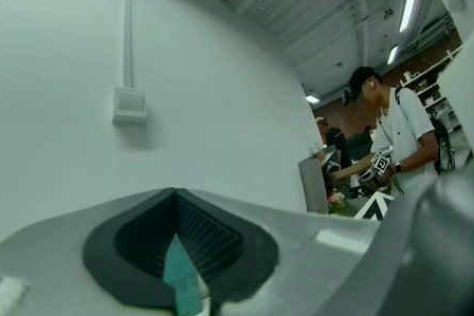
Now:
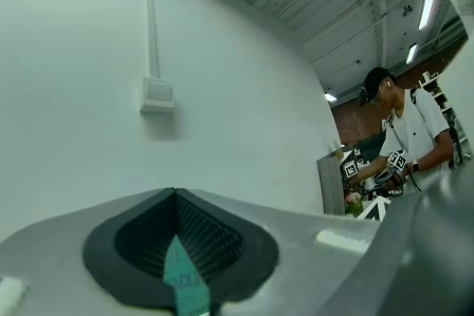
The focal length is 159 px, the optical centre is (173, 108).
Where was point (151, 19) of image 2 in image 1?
[128, 27]
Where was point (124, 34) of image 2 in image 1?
[99, 43]
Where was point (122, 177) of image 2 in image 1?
[95, 187]
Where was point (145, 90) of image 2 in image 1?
[117, 100]
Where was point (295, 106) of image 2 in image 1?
[275, 110]
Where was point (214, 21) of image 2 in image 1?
[193, 28]
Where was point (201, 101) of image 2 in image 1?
[177, 110]
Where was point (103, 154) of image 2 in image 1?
[76, 165]
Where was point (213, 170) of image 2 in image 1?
[189, 178]
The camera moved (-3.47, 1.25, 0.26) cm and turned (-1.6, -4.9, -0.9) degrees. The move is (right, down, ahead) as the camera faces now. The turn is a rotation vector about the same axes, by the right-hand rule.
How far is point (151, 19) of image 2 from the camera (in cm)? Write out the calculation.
In image 1: (128, 27)
Lens distortion: too large to triangulate
Depth ≈ 55.8 cm
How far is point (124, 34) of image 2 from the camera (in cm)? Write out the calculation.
In image 1: (99, 43)
Lens distortion: too large to triangulate
Depth ≈ 48.0 cm
